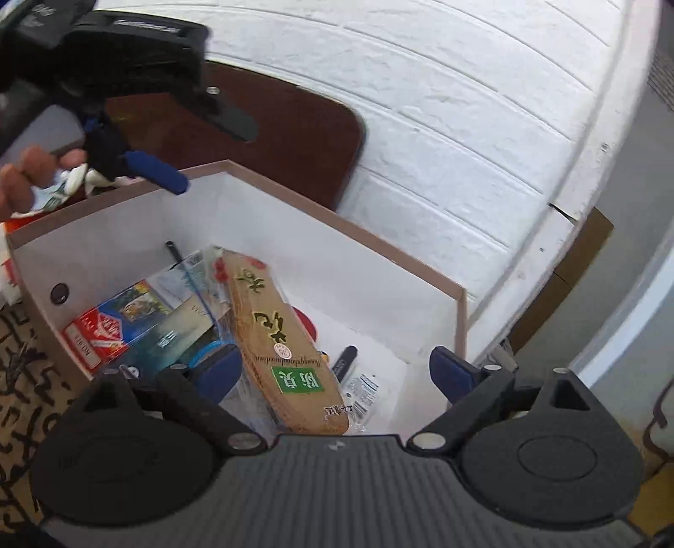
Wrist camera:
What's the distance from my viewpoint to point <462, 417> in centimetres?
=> 6.3 centimetres
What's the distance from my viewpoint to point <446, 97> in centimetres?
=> 29.0 centimetres
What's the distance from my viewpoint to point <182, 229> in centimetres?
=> 32.5 centimetres
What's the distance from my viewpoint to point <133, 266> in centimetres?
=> 27.3 centimetres
